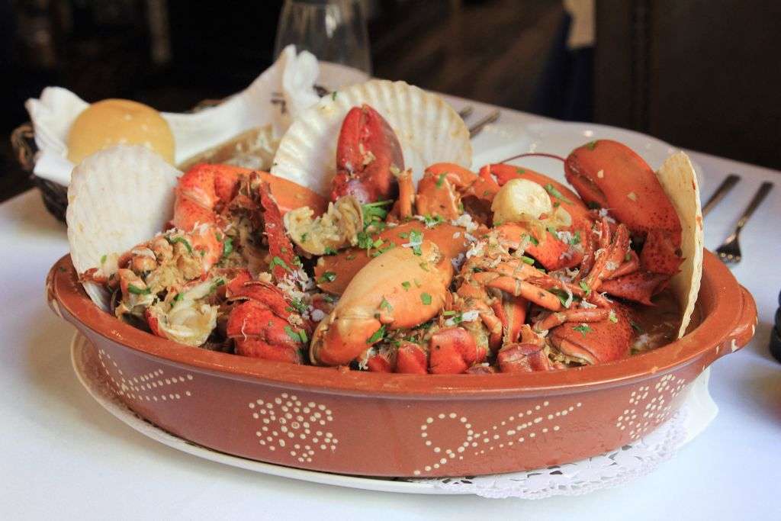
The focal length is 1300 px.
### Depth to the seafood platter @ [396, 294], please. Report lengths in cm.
about 65.2cm

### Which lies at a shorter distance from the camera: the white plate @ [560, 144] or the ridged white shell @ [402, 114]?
the ridged white shell

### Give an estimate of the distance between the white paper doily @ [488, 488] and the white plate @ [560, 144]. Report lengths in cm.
about 42.9cm

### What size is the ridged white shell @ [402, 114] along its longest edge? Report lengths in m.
about 0.112m

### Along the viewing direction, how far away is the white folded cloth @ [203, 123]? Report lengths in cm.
about 100.3cm

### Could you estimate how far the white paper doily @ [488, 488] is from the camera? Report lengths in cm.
about 63.6cm

